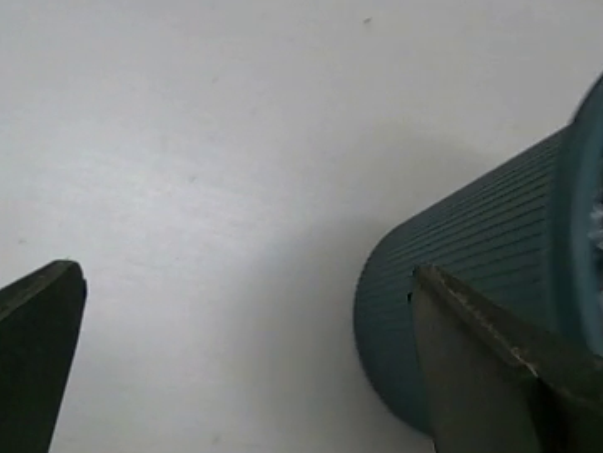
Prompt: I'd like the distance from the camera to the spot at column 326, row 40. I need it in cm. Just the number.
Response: 49.7

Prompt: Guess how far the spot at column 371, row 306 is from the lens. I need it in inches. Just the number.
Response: 16.7

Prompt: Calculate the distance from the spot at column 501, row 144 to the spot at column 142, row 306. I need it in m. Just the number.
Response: 0.312

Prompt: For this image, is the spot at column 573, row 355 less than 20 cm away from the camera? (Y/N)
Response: Y

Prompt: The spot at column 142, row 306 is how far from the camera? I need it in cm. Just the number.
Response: 41.1

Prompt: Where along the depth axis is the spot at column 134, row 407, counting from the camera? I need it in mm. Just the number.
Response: 398

